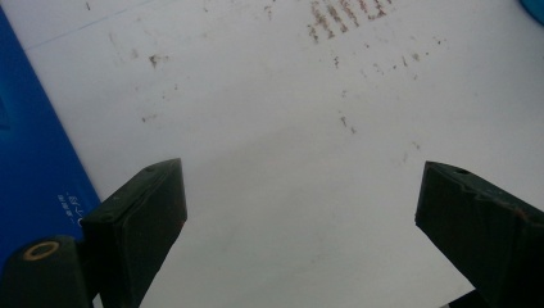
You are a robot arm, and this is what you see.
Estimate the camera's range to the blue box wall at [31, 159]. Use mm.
150 mm
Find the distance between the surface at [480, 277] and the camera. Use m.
0.070 m
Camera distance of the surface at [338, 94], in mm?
209 mm
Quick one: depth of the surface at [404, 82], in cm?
21.3 cm
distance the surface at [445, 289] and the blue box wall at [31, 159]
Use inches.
11.5 in
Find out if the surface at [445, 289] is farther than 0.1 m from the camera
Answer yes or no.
yes
